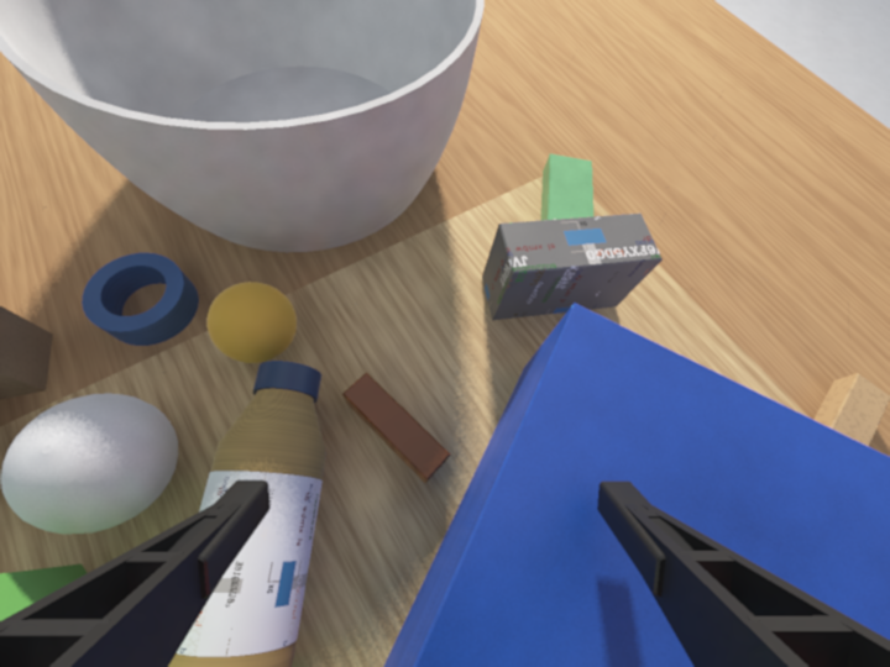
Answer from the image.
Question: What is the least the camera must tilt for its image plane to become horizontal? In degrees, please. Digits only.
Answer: 26

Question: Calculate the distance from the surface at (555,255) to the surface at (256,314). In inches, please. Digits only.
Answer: 6.0

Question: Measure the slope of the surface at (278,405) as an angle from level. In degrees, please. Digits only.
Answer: 25

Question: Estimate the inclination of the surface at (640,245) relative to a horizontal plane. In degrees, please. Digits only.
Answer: 0

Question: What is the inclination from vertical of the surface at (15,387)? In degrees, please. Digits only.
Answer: 0

